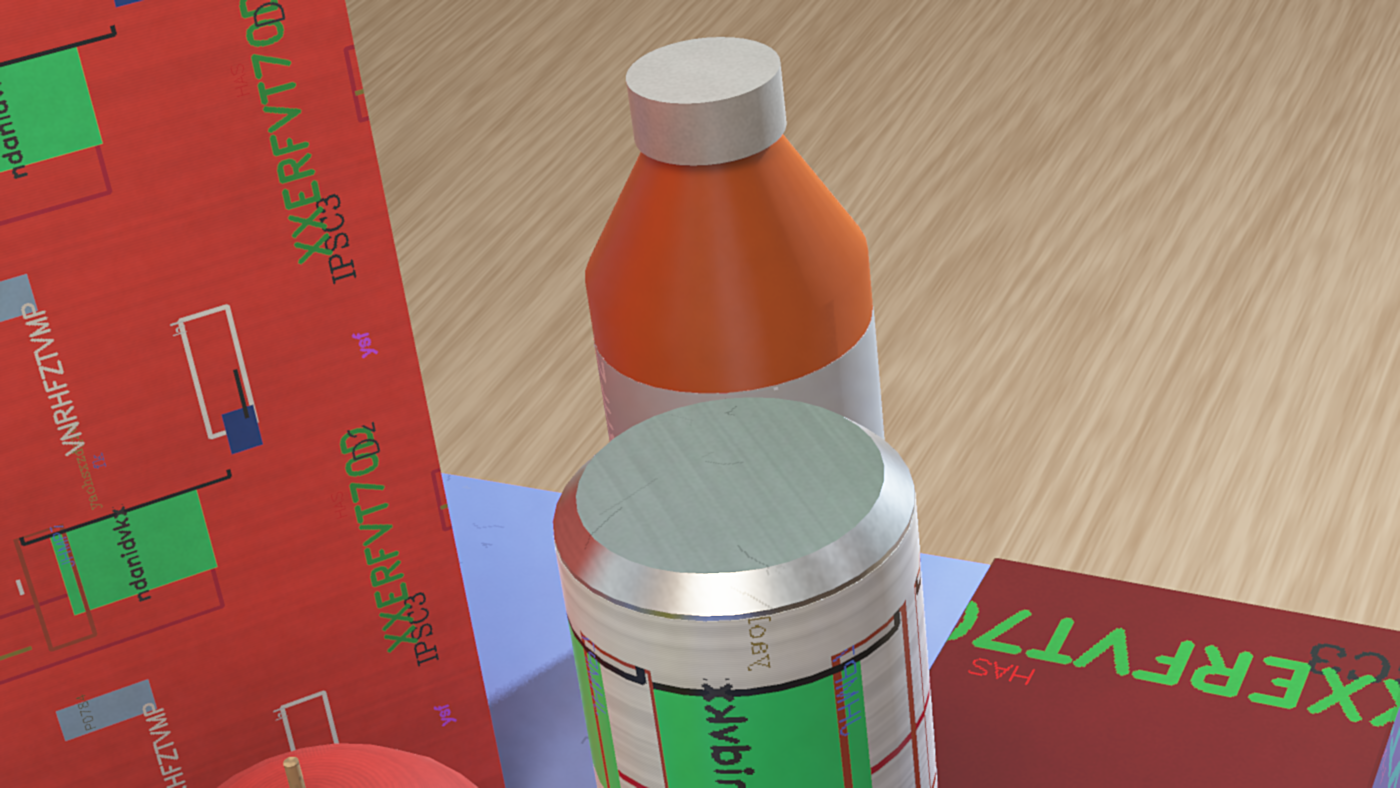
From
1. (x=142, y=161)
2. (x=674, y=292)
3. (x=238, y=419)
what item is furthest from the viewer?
(x=674, y=292)

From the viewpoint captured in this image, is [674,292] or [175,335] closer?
[175,335]

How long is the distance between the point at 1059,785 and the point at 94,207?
19.9cm

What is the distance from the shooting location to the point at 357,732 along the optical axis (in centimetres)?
45.5

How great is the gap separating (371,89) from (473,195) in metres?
0.288

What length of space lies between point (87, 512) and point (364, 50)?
2.108 meters

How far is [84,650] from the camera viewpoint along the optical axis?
421mm

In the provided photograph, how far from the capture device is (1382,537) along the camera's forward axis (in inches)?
62.01

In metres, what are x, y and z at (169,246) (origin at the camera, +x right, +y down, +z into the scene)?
(-0.088, -0.025, 0.393)

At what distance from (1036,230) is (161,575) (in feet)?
5.300

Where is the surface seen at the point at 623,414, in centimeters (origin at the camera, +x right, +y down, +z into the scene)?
(-1.5, 0.4, 47.8)

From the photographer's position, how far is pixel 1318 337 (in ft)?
5.883

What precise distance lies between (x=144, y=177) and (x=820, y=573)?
5.39 inches

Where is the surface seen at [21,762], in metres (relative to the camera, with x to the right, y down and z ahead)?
(-0.122, 0.066, 0.426)

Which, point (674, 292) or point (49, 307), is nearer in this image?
point (49, 307)

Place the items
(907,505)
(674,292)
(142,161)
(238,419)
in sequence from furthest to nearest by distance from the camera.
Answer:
(674,292)
(238,419)
(142,161)
(907,505)

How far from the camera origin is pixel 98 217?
15.19 inches

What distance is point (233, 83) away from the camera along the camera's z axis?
0.385 meters

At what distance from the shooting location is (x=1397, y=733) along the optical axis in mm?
444

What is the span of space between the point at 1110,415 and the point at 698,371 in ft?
4.298

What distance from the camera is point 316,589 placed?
0.436 meters

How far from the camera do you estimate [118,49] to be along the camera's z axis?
0.375m

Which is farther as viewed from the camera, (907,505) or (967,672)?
(967,672)
